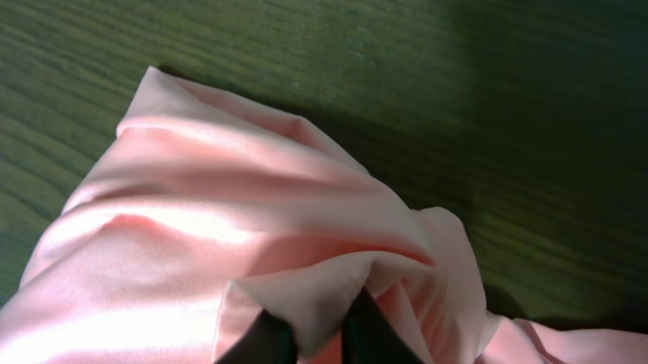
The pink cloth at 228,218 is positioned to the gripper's left.
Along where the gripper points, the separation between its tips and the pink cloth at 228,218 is 0.04m.
